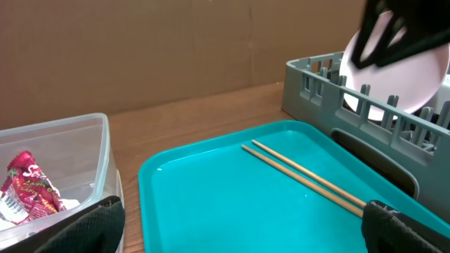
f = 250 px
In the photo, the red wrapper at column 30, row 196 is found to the left of the gripper.
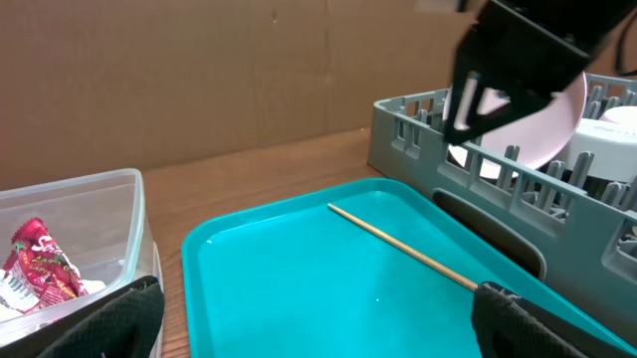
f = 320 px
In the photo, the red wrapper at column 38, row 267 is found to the left of the gripper.
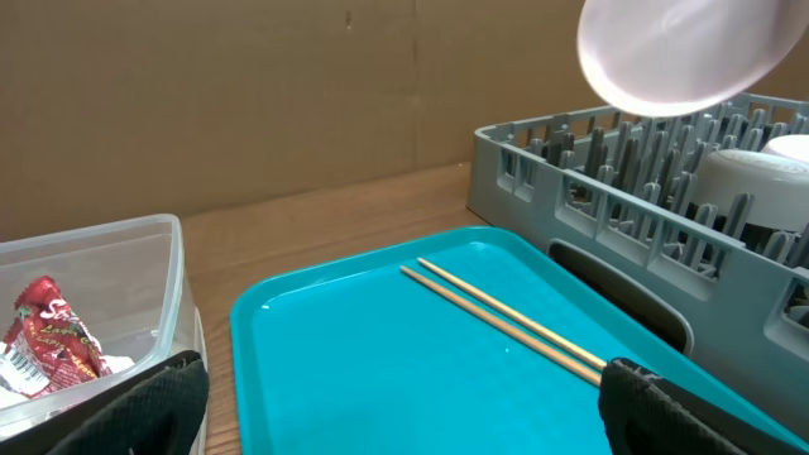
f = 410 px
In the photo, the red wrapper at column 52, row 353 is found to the left of the gripper.
